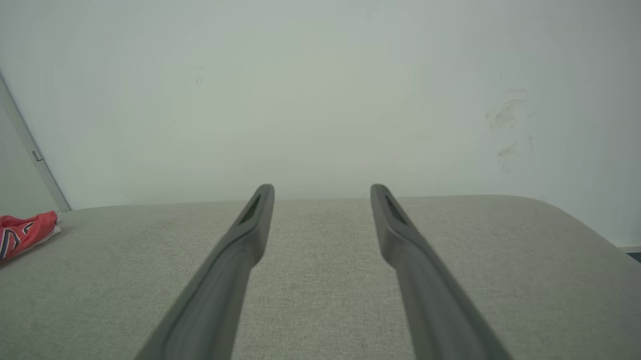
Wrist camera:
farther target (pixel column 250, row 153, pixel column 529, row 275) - pixel column 250, row 153
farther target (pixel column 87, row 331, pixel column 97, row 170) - pixel column 97, row 170
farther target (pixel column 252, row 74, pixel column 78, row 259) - pixel column 252, row 74
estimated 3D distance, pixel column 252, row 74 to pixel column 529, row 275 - 63 cm
